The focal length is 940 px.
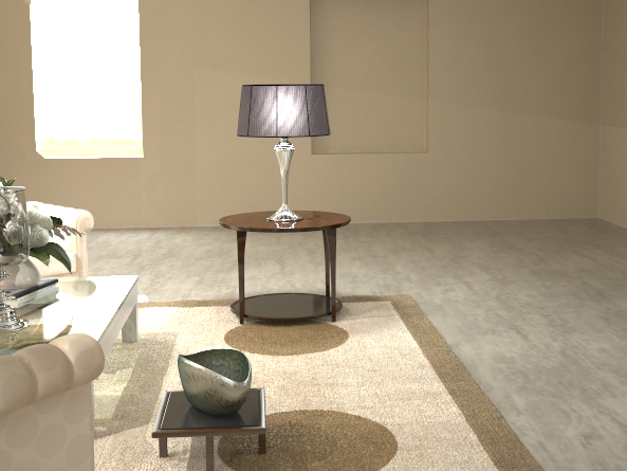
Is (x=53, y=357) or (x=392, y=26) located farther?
(x=392, y=26)

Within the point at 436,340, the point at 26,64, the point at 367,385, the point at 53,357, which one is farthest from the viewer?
the point at 26,64

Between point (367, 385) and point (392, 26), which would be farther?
point (392, 26)

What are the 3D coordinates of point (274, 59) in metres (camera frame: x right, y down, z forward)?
(-0.33, -1.50, 7.95)

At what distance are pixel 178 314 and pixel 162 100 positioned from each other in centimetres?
349

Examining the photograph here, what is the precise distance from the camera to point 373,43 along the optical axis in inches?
320

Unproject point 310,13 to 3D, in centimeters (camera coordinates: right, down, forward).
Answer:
(-3, -193, 805)

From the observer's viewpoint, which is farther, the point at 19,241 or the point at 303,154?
the point at 303,154

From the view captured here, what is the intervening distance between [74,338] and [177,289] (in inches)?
126

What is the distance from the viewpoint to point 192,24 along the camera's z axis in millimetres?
7870

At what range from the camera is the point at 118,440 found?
124 inches

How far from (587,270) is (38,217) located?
3.58m

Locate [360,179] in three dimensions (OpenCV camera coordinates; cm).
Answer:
(41, -49, 816)

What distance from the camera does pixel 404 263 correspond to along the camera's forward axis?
6.31 metres

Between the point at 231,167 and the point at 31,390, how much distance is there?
5.95m

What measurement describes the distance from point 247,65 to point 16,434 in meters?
6.03

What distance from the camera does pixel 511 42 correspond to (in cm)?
806

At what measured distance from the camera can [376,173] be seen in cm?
816

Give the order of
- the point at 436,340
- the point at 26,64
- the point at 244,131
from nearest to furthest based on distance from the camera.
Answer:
the point at 436,340 < the point at 244,131 < the point at 26,64

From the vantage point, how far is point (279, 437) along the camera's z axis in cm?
316

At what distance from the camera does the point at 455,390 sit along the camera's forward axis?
11.9ft

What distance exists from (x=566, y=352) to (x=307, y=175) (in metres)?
4.29

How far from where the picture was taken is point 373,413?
337 centimetres
